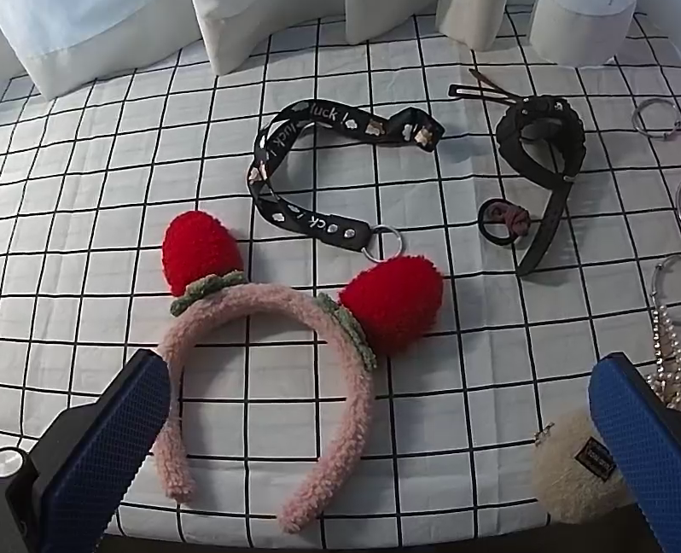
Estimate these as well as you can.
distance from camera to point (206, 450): 32.6 centimeters
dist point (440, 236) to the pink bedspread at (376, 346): Can't see any pink bedspread
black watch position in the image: (538, 136)
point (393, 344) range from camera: 31.9 centimeters
